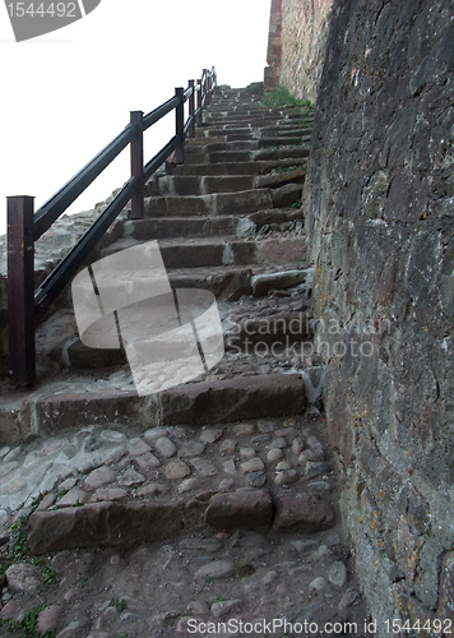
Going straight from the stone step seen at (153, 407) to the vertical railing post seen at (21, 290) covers 104.5 centimeters.
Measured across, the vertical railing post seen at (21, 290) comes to 14.8 centimeters.
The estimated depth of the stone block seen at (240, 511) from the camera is 311.4 centimeters.
